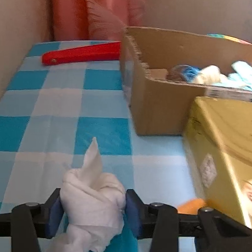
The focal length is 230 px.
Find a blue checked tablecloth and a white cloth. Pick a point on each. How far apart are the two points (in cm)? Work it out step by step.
Blue checked tablecloth: pixel (42, 130), depth ~ 24.0 cm
White cloth: pixel (94, 207), depth ~ 12.5 cm
Difference in the image plane ~ 7.3 cm
Depth difference = 24.0 - 12.5 = 11.5 cm
Straight-line distance = sqrt(difference in the image plane**2 + depth difference**2) = sqrt(7.3**2 + 11.5**2) = 13.6 cm
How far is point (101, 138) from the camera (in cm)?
23.0
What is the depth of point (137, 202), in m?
0.117
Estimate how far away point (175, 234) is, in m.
0.073
